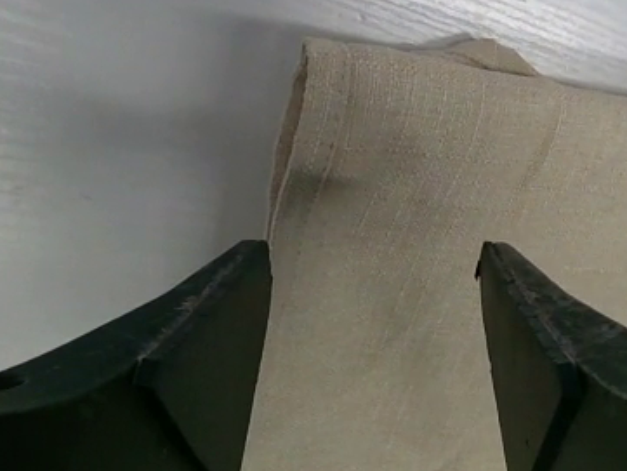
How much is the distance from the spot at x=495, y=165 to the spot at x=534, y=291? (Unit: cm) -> Best guess: 8.3 cm.
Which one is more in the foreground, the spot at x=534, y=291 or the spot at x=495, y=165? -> It's the spot at x=534, y=291.
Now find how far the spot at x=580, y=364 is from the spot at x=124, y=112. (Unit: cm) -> roughly 13.3 cm
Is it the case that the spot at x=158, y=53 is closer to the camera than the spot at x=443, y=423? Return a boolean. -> True
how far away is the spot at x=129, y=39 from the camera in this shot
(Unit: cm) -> It's roughly 16.8 cm from the lens.
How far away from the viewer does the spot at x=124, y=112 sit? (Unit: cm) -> Roughly 17.5 cm.
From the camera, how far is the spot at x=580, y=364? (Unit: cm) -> Depth: 7.8 cm.
